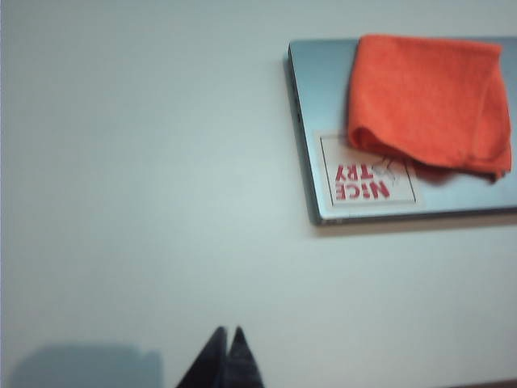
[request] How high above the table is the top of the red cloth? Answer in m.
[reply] It reaches 0.058 m.
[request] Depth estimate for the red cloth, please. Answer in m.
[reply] Close to 0.367 m.
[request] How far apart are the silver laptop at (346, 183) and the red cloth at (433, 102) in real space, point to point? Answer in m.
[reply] Just about 0.128 m.
